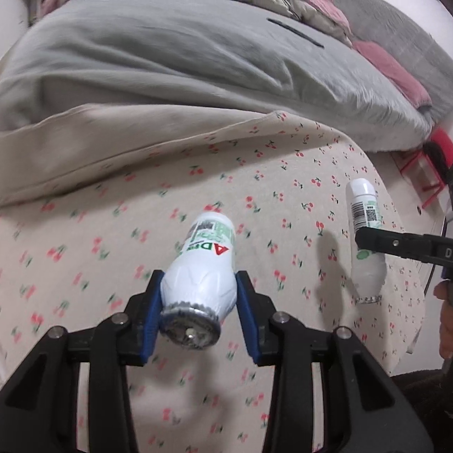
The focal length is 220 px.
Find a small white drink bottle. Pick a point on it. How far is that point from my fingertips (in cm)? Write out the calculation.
Where the fingertips would meet: at (199, 280), depth ≈ 13.1 cm
Small white drink bottle: at (199, 291), depth ≈ 9.5 cm
Ahead = object depth − fingertip depth = 9.5 − 13.1 = -3.6 cm
Right of the fingertips ≈ 0.0 cm
Down from the fingertips ≈ -0.4 cm
Distance = √(ahead² + right² + down²) = √((-3.6)² + 0.0² + (-0.4)²) = 3.6 cm
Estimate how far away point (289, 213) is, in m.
0.227
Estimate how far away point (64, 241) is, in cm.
16.7
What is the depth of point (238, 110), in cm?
19.8
